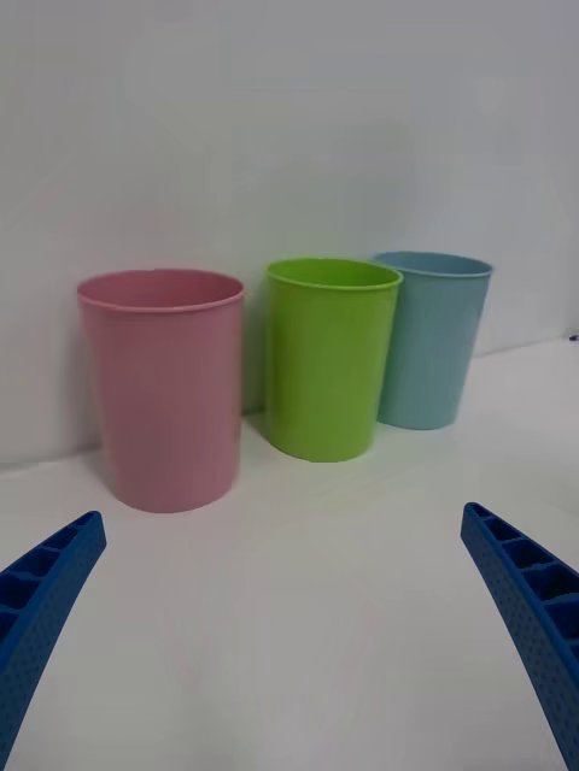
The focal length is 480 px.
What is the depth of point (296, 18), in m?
0.511
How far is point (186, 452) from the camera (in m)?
0.474
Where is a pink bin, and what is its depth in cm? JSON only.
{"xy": [164, 388], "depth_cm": 43.6}
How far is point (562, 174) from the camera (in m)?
0.816
